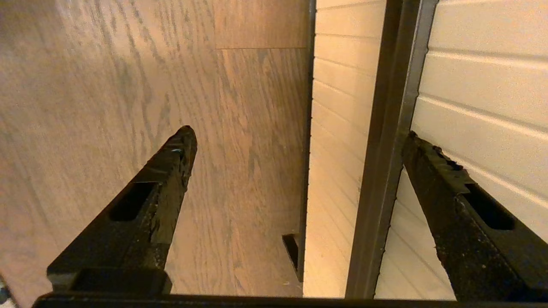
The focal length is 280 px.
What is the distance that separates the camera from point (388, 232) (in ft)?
0.590

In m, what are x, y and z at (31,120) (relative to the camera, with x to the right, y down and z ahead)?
(-0.302, -0.044, 0.336)

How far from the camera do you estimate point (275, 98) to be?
40.3 cm

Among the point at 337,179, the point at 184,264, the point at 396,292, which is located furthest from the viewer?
the point at 184,264

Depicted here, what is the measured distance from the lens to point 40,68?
31.7 cm

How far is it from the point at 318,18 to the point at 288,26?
12.6 centimetres

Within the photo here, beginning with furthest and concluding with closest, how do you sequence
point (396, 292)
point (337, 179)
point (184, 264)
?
1. point (184, 264)
2. point (337, 179)
3. point (396, 292)

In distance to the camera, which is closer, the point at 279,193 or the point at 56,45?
the point at 56,45

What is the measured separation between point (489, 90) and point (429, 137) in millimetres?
36

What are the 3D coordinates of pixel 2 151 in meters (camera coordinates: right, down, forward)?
(-0.343, -0.006, 0.342)

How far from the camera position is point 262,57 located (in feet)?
1.227

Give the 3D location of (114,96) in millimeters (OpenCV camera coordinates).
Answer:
(-206, -77, 349)

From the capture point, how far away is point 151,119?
0.372 meters

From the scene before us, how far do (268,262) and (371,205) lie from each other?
40.9 centimetres

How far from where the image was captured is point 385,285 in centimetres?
19.2

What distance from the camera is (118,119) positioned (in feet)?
1.184

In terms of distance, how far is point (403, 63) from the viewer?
13.6 cm

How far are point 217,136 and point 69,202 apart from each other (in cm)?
23.2

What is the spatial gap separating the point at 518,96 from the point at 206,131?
355 mm

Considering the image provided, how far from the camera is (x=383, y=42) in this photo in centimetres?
15.0

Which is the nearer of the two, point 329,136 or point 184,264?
point 329,136

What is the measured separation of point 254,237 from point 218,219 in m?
0.080

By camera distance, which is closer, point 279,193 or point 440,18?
point 440,18
